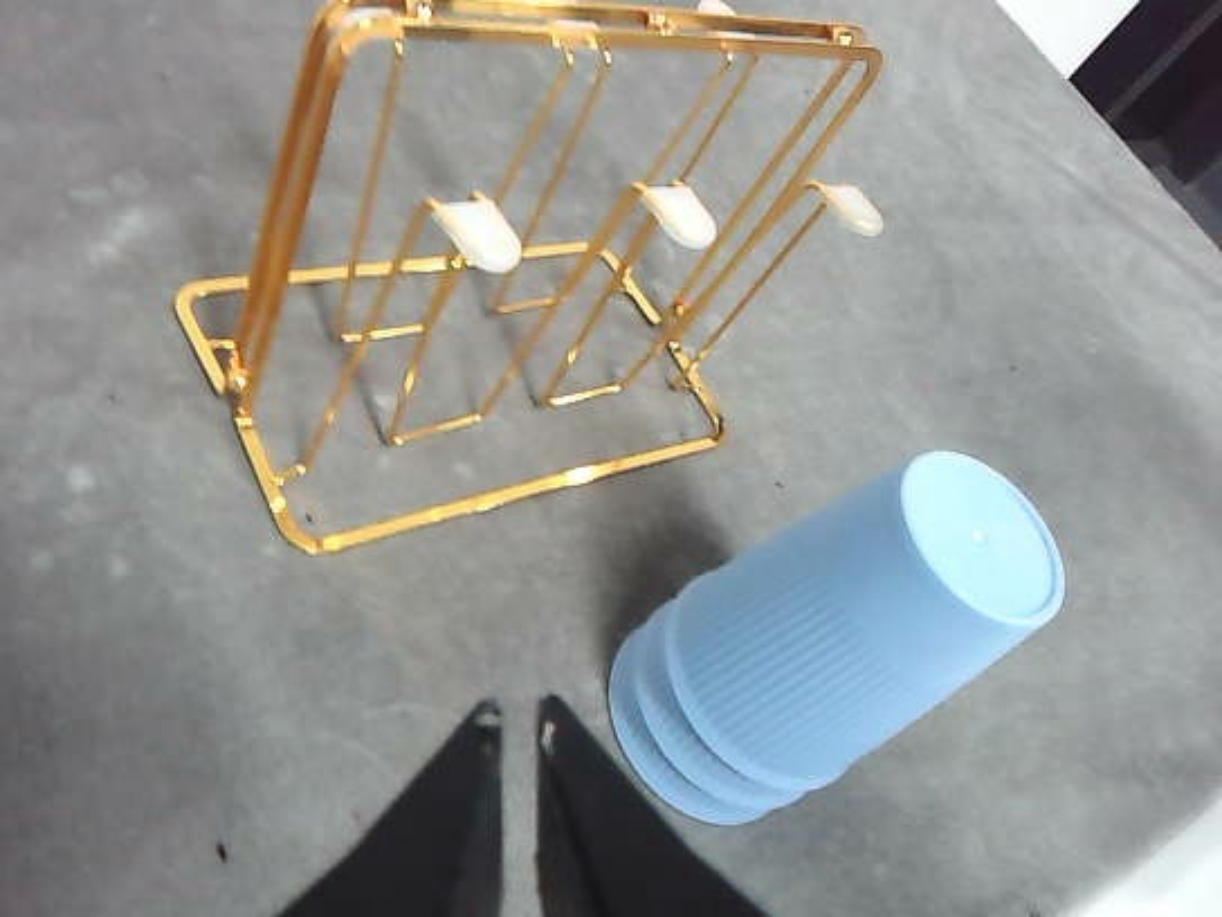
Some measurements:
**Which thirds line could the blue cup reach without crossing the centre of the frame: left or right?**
Right.

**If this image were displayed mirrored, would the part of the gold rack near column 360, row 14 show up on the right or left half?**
Right.

